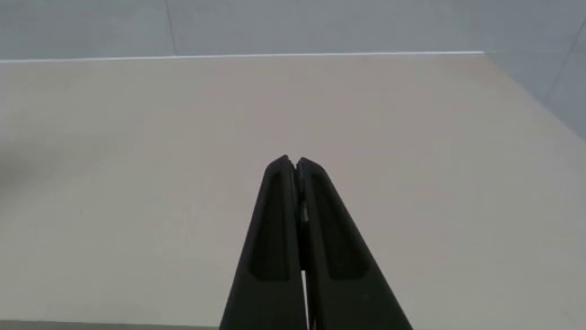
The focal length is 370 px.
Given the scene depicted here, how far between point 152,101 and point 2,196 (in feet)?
0.718

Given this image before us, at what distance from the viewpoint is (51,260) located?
0.322 m

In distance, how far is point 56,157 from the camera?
1.408ft

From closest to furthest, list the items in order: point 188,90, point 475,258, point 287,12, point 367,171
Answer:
point 475,258 → point 367,171 → point 188,90 → point 287,12

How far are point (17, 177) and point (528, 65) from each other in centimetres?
90.2

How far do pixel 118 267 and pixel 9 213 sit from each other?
151mm

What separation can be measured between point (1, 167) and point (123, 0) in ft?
1.359

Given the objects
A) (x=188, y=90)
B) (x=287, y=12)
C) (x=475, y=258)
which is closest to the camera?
(x=475, y=258)

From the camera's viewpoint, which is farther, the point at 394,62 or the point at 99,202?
the point at 394,62

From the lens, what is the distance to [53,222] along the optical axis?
354 mm

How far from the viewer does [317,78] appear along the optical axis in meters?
0.566

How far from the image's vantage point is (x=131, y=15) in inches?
27.70

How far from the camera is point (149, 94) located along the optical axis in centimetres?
53.4

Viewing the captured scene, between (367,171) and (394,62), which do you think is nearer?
(367,171)

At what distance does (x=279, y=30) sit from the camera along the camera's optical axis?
72.1 cm

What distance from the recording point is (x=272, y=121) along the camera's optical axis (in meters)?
0.484

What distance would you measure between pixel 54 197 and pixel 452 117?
0.487 m

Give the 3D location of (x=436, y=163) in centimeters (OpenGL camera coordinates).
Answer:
(16.1, 0.1, -42.8)

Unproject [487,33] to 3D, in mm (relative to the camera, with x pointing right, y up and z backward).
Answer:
(368, 250, -734)

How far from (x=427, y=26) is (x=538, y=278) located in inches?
21.03

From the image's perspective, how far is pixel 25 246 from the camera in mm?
333

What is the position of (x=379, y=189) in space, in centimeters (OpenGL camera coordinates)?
(9.0, -2.7, -39.6)

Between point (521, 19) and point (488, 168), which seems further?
point (521, 19)
